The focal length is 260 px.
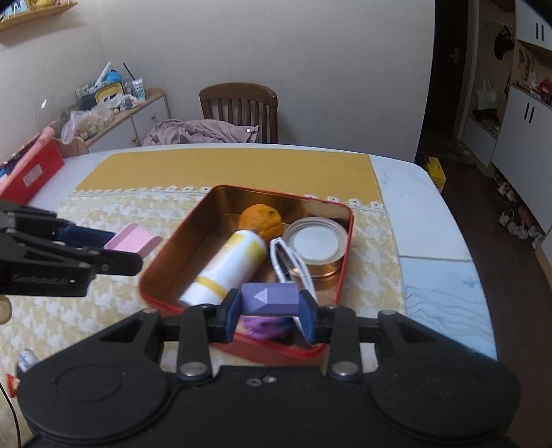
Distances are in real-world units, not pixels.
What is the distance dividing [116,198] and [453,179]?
230.8 cm

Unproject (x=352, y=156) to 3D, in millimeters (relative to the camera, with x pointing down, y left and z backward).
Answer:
(-163, -168, -497)

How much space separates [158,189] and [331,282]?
1.159 ft

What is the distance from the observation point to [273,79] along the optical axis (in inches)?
40.08

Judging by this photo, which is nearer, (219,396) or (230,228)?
(219,396)

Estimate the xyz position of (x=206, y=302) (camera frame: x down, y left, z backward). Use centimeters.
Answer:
(6.1, 5.8, -22.4)

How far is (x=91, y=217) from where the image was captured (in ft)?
1.338

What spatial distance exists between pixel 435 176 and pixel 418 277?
4.167ft

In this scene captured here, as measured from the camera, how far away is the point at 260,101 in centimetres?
95.3

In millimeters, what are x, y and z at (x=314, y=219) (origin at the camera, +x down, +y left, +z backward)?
(-21, -55, -321)

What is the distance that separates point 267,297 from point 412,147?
131.2 cm

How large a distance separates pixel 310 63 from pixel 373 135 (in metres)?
0.462

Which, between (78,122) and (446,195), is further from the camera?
(446,195)

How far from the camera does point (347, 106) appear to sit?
3.447 feet

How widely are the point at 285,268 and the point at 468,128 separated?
301.0 centimetres

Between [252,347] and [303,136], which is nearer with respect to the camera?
[252,347]

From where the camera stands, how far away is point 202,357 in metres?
0.061

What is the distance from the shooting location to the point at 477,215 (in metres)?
1.422

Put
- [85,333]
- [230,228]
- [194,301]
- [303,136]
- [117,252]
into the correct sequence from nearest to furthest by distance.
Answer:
[117,252] → [194,301] → [85,333] → [230,228] → [303,136]

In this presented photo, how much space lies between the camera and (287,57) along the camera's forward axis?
3.056ft

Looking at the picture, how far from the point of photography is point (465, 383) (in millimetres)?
41

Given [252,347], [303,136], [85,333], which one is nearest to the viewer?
[252,347]

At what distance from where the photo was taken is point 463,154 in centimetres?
194.4
